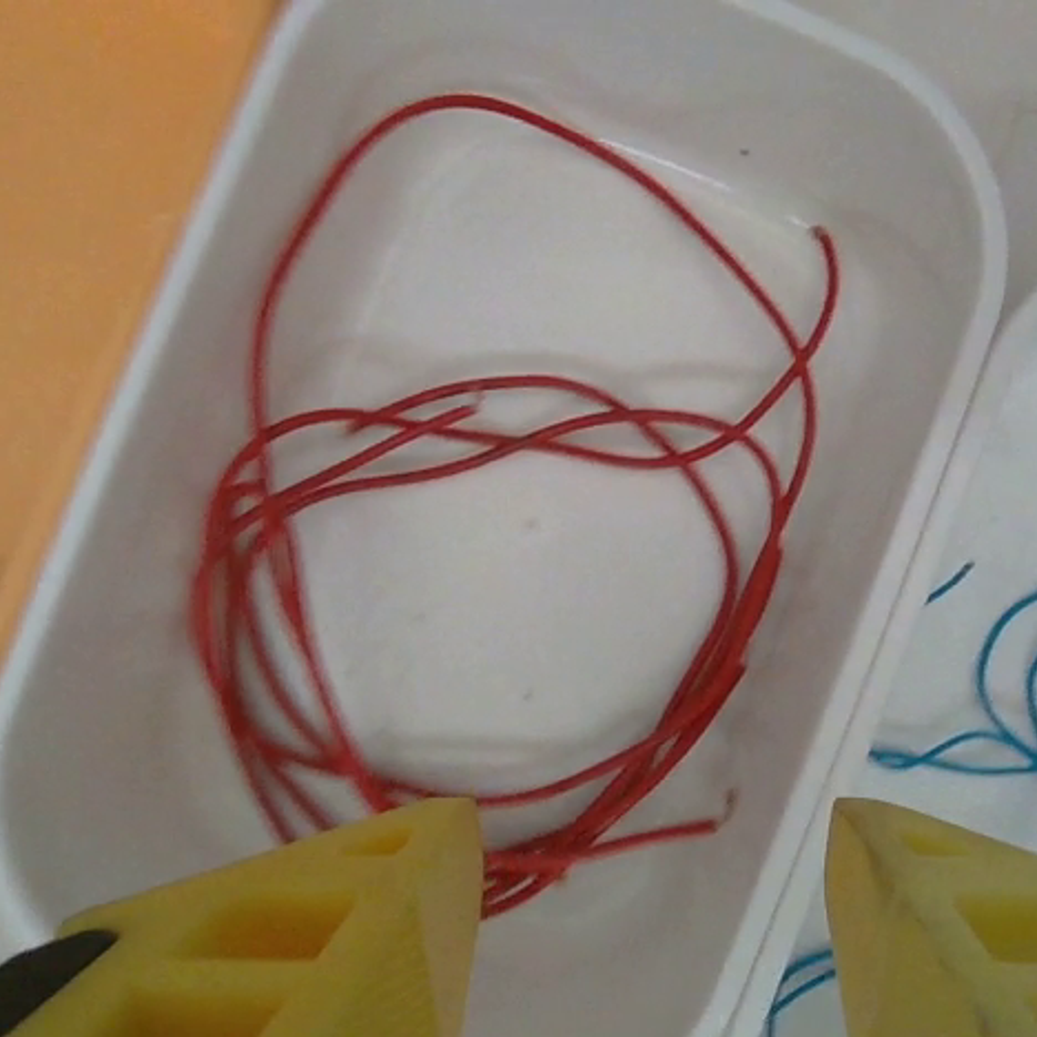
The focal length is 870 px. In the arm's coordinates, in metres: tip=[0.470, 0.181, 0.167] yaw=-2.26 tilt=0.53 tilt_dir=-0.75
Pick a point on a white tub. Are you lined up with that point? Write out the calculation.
White tub: at (477, 242)
Going straight down, the gripper lands at: (634, 687)
Gap right in the image: about -0.044 m
Gap up in the image: about 0.121 m
Image right, in the arm's axes = (cos(yaw), sin(yaw)) = (cos(-2.26), sin(-2.26)) = (-0.636, -0.772)
Image up, in the arm's axes = (-sin(yaw), cos(yaw)) = (0.772, -0.636)
Move = gap right * image right + gap up * image up = -0.044 * (-0.636, -0.772) + 0.121 * (0.772, -0.636) = (0.121, -0.043) m
Target = tip + move = (0.470, 0.181) + (0.121, -0.043) = (0.591, 0.138) m
Distance to move = sqrt(0.121^2 + (-0.043)^2) = 0.128 m
Lined up (within 0.02 m)? 0.128 >= 0.02, so no
